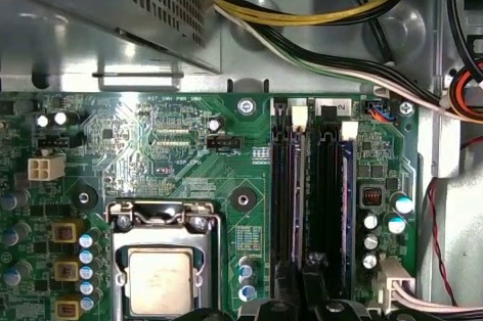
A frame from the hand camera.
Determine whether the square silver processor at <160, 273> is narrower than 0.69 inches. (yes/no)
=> no
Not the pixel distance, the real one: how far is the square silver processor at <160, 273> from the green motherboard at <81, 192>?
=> Taking depth into account, the square silver processor at <160, 273> and the green motherboard at <81, 192> are 2 inches apart.
